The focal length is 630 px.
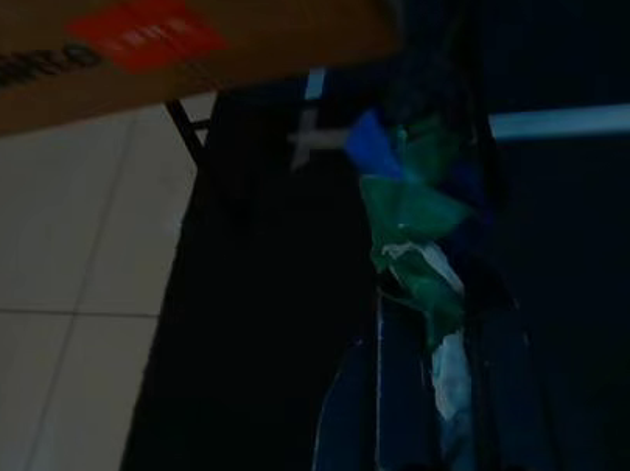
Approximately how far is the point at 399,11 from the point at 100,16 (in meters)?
0.210

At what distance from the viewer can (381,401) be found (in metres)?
0.077

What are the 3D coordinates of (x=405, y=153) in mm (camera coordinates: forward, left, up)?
(97, -14, 13)

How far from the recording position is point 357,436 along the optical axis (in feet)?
0.245

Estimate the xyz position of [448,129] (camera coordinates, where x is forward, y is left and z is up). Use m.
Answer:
(0.098, -0.021, 0.017)

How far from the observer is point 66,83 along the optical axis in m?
0.520

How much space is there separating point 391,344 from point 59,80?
502mm

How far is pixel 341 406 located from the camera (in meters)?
0.078

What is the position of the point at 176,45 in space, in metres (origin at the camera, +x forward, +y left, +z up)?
(0.469, 0.101, 0.140)

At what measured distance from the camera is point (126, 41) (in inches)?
18.36

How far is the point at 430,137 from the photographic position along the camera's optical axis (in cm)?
9.7

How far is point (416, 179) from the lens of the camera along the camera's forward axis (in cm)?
9.4

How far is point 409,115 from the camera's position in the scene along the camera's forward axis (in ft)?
0.323

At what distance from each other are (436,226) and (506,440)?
0.102ft

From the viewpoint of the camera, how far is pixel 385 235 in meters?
0.091

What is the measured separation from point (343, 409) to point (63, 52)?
1.556ft

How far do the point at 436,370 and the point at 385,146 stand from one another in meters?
0.036
